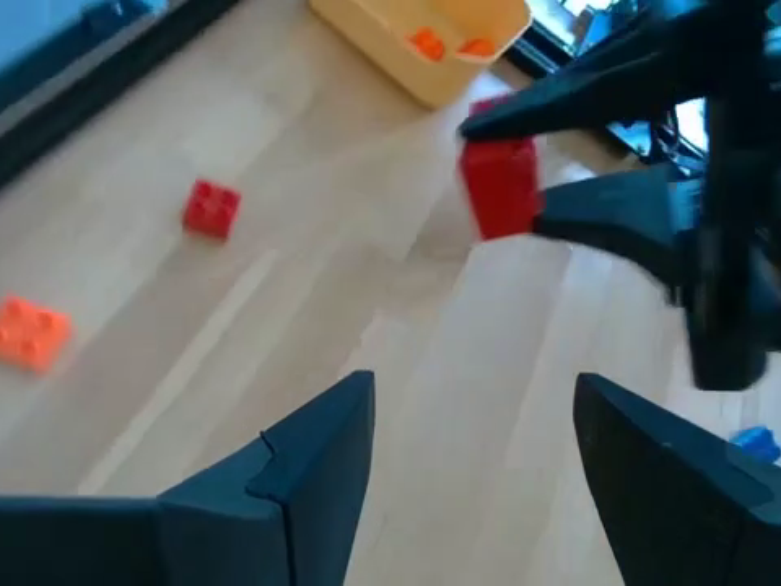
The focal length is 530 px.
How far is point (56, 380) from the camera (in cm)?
30.8
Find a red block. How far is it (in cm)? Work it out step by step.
Location: (209, 217)
Edge pixels: (187, 201), (234, 217)
Span in pixels = √((234 - 187)² + (217 - 201)²) = 50 px
Actual span ≈ 3.3 cm
Depth = focal length · actual span / span in pixels = 530 · 3.3 / 50 = 35.0 cm
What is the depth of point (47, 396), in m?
0.30
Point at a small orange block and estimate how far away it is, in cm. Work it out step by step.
Location: (23, 336)
Edge pixels: (13, 364), (36, 304)
Span in pixels = √((36 - 13)² + (364 - 304)²) = 64 px
Actual span ≈ 3.5 cm
Depth = focal length · actual span / span in pixels = 530 · 3.5 / 64 = 29.0 cm
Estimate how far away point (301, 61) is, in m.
0.48
